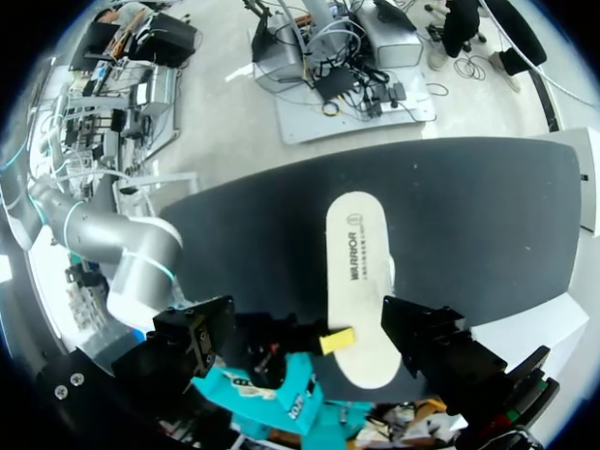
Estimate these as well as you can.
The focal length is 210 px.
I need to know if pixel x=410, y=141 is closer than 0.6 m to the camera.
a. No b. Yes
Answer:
b
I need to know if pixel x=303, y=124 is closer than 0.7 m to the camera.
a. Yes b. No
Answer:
b
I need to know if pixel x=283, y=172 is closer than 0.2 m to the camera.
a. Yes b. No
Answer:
b
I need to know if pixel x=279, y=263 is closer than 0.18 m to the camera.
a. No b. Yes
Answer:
a
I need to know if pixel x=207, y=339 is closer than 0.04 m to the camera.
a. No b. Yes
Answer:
a
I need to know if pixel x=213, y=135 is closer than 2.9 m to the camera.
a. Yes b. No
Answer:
a
